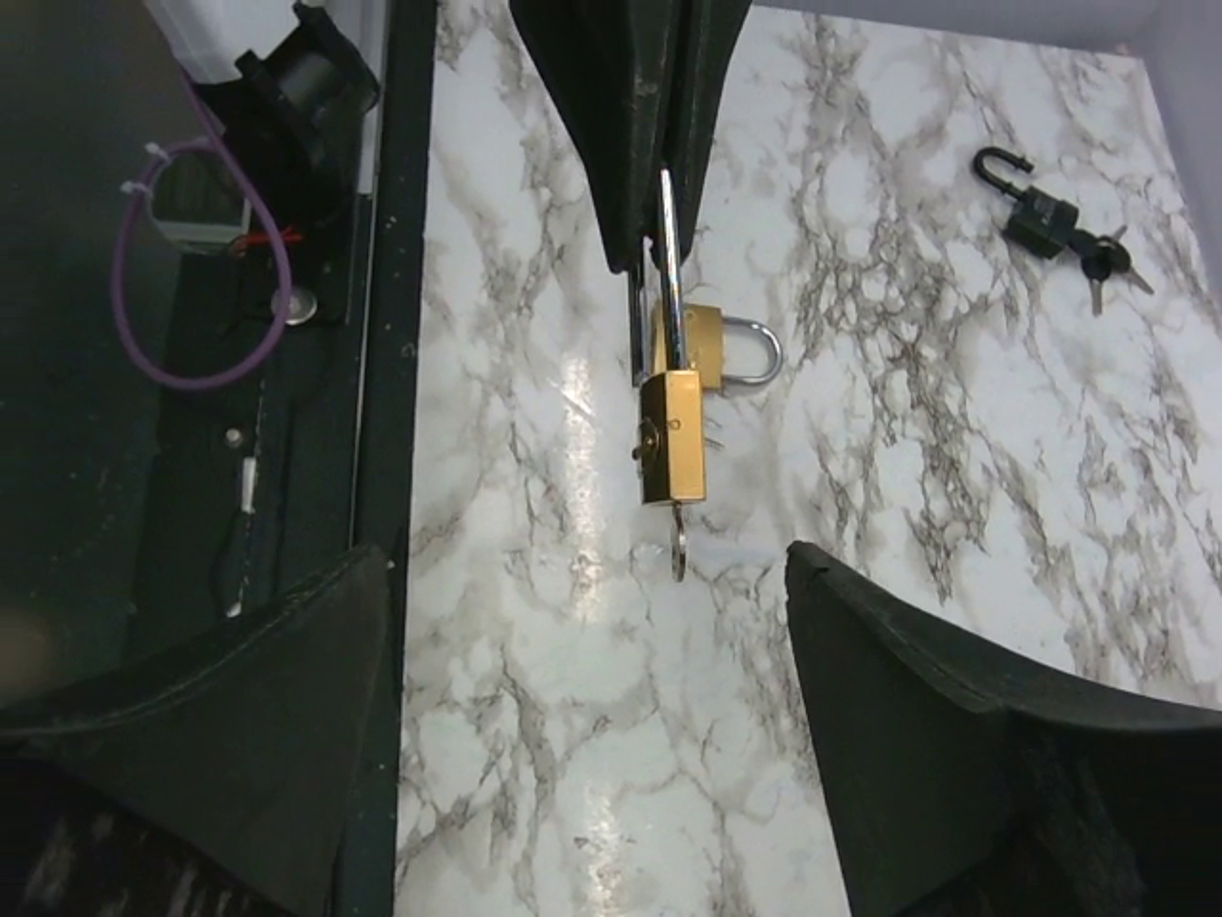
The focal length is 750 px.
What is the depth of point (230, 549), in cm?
46.5
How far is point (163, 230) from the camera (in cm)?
52.0
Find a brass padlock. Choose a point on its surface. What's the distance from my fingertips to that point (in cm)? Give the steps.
Where the fingertips would meet: at (585, 562), depth: about 14.9 cm
Brass padlock: at (669, 449), depth: about 15.3 cm
Forward = object depth - fingertip depth = 15.3 - 14.9 = 0.4 cm
Right of the fingertips: about 1.7 cm
Down from the fingertips: about -2.2 cm
Distance = sqrt(forward^2 + right^2 + down^2) = sqrt(0.4^2 + 1.7^2 + (-2.2)^2) = 2.8 cm
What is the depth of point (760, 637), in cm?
51.0
